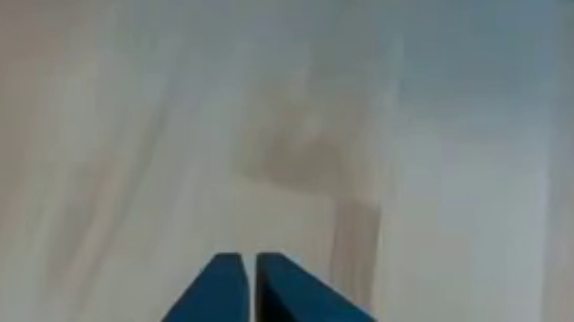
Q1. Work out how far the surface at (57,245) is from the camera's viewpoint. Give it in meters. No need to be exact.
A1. about 0.16 meters

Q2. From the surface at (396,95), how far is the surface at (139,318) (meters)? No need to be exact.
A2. about 0.09 meters

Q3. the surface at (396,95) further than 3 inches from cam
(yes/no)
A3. yes

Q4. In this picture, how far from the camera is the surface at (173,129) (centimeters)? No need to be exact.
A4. about 18 centimeters

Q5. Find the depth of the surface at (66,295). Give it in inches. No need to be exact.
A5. about 6 inches

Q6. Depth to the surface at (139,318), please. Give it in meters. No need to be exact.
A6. about 0.16 meters

